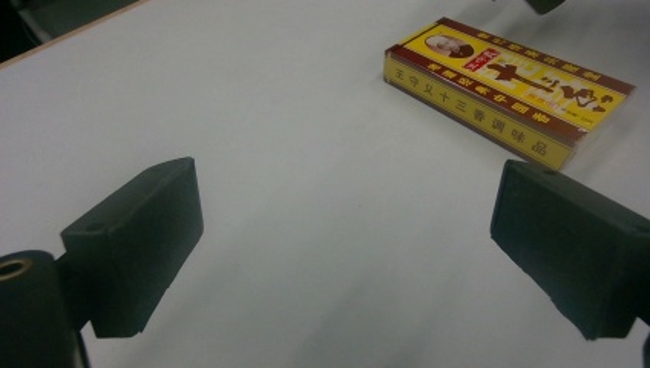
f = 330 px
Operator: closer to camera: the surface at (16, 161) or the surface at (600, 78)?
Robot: The surface at (600, 78)
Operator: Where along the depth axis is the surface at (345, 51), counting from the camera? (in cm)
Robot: 26.7 centimetres
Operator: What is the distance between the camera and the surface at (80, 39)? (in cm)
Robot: 32.3 centimetres
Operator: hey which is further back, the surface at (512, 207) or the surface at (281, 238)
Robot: The surface at (281, 238)
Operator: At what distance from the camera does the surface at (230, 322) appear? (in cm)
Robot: 13.8 centimetres
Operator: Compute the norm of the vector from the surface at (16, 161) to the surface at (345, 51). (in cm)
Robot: 24.4 centimetres
